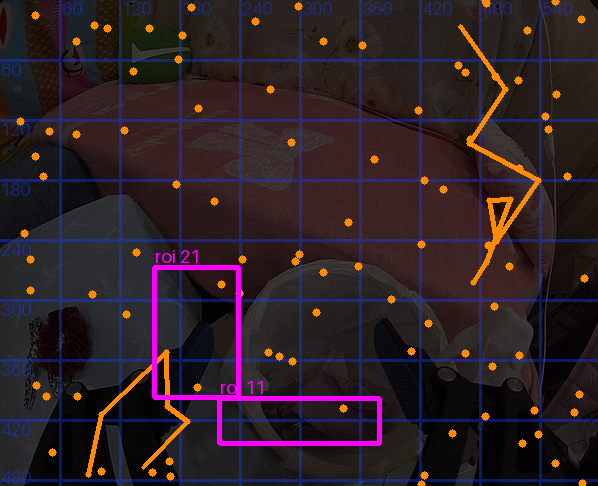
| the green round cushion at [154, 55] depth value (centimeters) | 74.0 |
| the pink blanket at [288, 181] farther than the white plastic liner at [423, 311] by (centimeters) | 9.3 |
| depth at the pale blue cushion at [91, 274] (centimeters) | 24.8 |
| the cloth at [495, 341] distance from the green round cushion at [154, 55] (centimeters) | 127.4 |
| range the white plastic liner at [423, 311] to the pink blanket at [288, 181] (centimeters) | 26.3 |
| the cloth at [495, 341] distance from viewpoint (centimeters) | 11.0 |
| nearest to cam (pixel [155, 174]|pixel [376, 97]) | pixel [155, 174] |
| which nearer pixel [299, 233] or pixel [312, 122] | pixel [299, 233] |
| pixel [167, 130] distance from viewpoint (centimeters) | 45.9 |
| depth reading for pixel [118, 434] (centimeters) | 13.9 |
